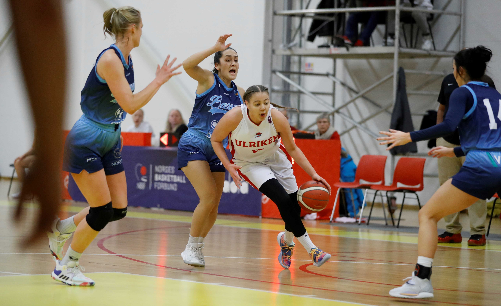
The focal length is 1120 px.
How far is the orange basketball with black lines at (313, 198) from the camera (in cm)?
950.0
